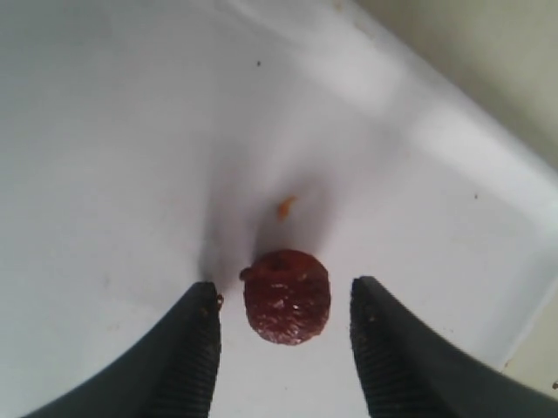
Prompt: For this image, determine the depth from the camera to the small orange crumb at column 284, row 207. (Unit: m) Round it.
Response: Around 0.13 m.

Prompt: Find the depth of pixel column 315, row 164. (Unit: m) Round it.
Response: Around 0.13 m.

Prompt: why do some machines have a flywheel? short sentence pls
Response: A flywheel stores rotational energy to keep the machine's speed steady.

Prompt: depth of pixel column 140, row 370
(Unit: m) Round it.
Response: Around 0.07 m.

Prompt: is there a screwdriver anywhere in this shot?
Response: No, there's no screwdriver in view.

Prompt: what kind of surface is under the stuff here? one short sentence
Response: It's a smooth, pale white or grey surface with a raised edge on the right.

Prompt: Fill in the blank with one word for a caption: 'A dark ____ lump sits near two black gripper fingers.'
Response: Red

